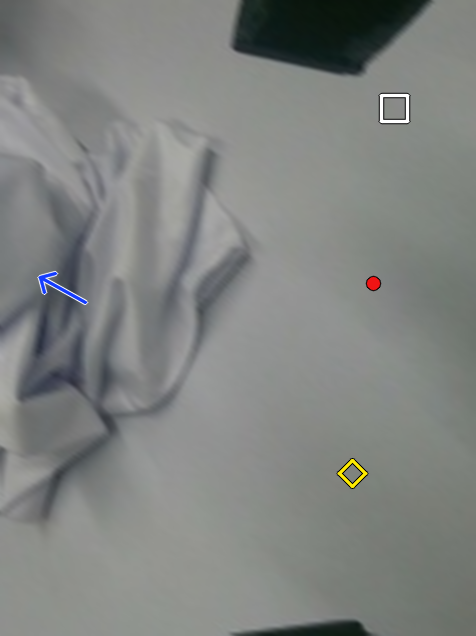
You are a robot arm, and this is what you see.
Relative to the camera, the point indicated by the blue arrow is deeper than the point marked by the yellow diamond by 1.6in.
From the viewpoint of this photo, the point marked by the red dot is 6.8in away.
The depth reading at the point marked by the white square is 7.2in.
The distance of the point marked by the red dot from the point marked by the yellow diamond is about 2.2in.
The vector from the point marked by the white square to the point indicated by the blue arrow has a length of 5.1in.
